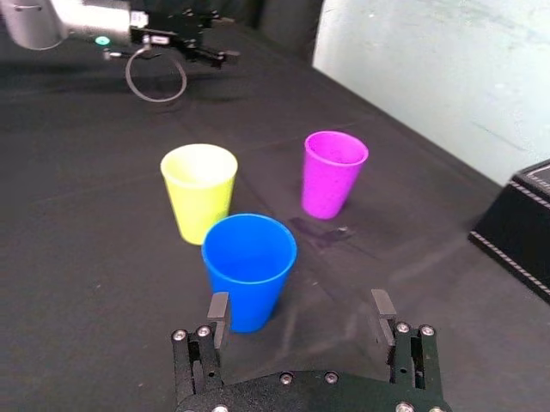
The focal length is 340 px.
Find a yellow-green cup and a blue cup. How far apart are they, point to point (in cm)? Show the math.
Yellow-green cup: at (199, 172), depth ≈ 32.3 cm
Blue cup: at (249, 249), depth ≈ 27.7 cm
Difference across the image ≈ 8.6 cm
Depth difference = 32.3 − 27.7 = 4.6 cm
Total distance = √(difference across the image² + depth difference²) = √(8.6² + 4.6²) = 9.8 cm
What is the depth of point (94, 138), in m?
0.444
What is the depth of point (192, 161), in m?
0.315
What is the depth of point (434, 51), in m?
0.782
